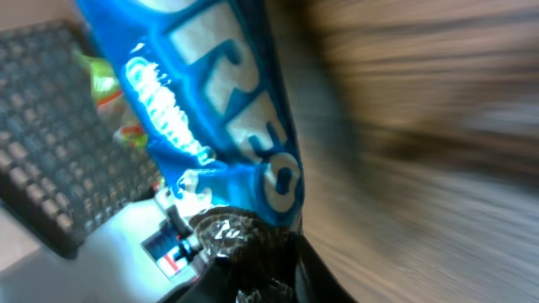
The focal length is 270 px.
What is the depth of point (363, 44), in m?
0.074
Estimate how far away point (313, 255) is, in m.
0.076
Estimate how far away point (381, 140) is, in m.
0.089
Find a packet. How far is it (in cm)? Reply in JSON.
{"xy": [188, 50], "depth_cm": 6.7}
